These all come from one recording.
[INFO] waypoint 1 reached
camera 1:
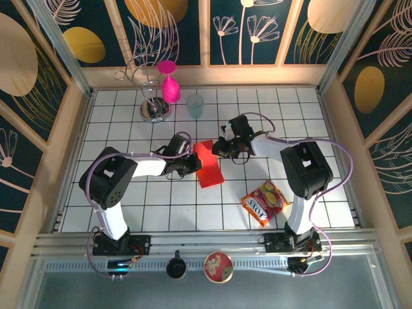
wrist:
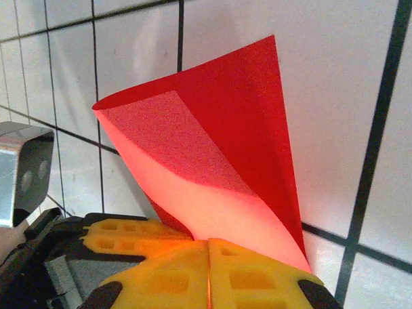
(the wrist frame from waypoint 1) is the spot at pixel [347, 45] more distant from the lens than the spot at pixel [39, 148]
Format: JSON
{"estimate": false}
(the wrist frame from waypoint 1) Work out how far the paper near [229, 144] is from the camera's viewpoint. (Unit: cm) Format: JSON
{"estimate_cm": 12.7}
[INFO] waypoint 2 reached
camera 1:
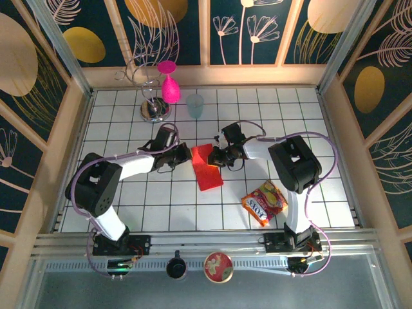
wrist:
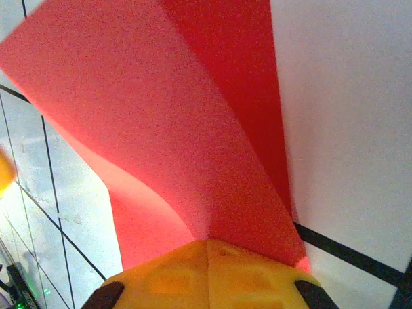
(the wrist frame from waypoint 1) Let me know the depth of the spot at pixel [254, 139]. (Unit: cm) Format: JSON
{"estimate_cm": 12.3}
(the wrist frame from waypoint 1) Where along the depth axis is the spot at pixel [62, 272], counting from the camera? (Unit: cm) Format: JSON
{"estimate_cm": 12.7}
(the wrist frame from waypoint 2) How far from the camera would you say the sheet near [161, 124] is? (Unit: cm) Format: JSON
{"estimate_cm": 8.8}
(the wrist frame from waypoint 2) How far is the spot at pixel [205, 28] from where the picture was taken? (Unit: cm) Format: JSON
{"estimate_cm": 6.7}
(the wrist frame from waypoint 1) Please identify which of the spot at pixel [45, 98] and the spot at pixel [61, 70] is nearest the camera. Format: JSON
{"estimate": "spot at pixel [61, 70]"}
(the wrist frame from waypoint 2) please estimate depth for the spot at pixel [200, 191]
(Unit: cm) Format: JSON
{"estimate_cm": 8.6}
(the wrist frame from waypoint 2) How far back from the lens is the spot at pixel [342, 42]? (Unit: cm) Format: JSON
{"estimate_cm": 5.2}
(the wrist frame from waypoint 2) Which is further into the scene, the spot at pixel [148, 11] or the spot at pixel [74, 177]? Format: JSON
{"estimate": "spot at pixel [74, 177]"}
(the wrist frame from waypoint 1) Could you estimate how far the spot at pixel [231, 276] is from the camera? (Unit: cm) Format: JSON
{"estimate_cm": 6.8}
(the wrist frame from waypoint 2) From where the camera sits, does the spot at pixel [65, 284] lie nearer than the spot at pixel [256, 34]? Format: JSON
{"estimate": false}
